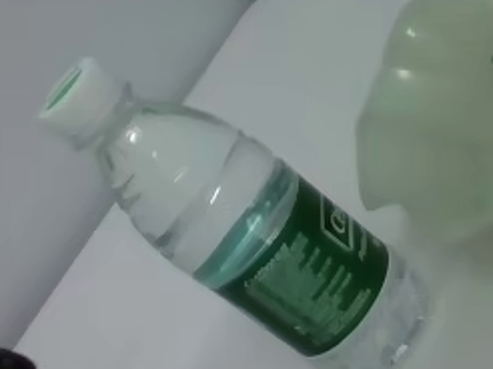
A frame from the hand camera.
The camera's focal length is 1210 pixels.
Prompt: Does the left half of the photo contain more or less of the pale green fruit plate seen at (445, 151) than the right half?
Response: less

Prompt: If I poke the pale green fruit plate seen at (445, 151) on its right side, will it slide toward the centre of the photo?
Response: yes

